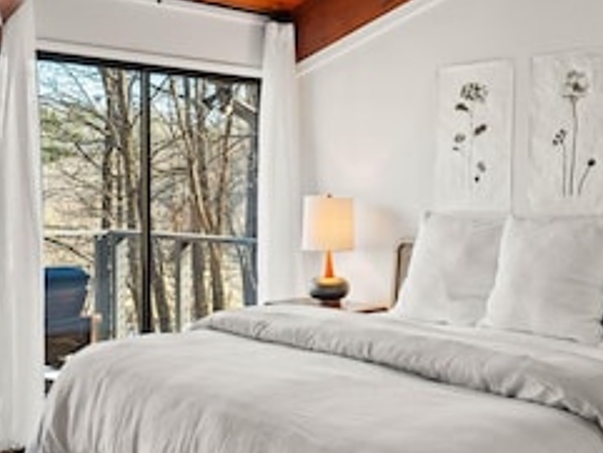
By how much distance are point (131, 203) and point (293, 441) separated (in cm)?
308

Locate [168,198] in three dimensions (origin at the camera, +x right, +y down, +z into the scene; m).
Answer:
(-0.79, -0.17, 5.18)

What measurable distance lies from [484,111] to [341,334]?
1860mm

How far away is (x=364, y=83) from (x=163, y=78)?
119 centimetres

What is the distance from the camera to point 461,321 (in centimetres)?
398

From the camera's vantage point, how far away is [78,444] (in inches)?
119

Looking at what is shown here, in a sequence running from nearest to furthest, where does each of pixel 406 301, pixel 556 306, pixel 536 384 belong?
pixel 536 384 < pixel 556 306 < pixel 406 301

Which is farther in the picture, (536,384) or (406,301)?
(406,301)

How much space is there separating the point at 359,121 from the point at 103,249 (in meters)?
1.68

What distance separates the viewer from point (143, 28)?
16.2 feet

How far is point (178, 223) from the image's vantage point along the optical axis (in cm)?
525

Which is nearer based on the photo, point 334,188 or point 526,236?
point 526,236

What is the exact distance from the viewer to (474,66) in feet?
14.6

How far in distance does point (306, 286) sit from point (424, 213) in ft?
3.59

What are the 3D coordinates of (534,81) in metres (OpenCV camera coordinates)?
(1.15, -0.71, 4.16)

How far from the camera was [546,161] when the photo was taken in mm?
4125

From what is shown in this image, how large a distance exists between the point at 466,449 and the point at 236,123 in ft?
12.5

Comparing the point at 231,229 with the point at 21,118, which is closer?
the point at 21,118

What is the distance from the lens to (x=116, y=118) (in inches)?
196

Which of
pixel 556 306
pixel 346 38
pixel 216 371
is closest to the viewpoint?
pixel 216 371

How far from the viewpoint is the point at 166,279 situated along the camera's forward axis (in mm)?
5208

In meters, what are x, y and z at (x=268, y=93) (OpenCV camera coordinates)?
(-0.20, -0.84, 5.40)

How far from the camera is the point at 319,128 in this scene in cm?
545
